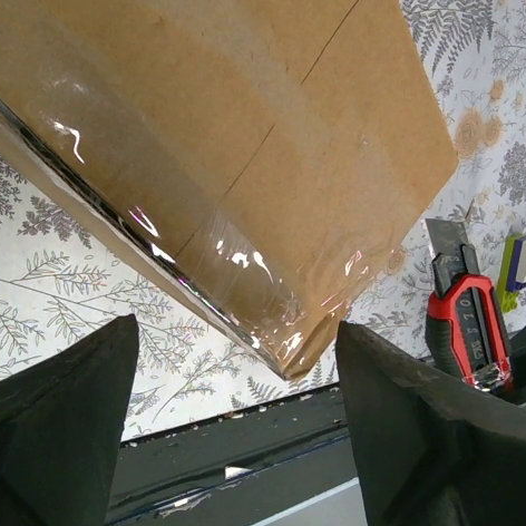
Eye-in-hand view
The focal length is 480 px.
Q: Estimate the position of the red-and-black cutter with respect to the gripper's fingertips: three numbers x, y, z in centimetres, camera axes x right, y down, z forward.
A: [9.7, 0.7, 5.5]
